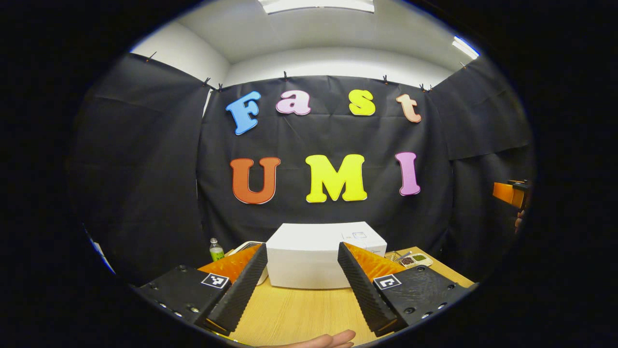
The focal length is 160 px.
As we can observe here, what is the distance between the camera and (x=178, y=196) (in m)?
0.668

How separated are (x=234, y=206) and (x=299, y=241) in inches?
21.01

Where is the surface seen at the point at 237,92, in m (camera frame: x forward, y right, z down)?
(0.921, -0.529, -0.720)

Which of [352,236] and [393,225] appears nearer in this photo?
[352,236]

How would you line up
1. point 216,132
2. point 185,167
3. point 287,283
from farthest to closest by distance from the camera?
1. point 216,132
2. point 185,167
3. point 287,283

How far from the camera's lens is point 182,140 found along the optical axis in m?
0.703

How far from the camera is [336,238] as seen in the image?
1.634ft

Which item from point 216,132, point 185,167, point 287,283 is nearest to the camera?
point 287,283

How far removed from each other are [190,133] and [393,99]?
1.436 metres

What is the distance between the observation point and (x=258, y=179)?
2.789 ft

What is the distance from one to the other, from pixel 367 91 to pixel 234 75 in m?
1.123

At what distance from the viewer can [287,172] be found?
0.855 metres

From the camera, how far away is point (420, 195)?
79.7cm

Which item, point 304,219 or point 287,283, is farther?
point 304,219

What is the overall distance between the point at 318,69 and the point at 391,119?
28.13 inches

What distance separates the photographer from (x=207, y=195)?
2.668 feet

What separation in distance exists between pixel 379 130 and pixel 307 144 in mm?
472

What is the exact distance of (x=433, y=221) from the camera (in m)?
0.768

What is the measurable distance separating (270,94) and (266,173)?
2.074 ft

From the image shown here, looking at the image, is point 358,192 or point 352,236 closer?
point 352,236

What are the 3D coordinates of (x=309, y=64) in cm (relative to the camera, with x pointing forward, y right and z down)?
(96.6, 1.8, -106.4)

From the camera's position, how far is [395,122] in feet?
2.795

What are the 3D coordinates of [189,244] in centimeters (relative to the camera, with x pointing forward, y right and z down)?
(66.0, -73.3, 48.3)
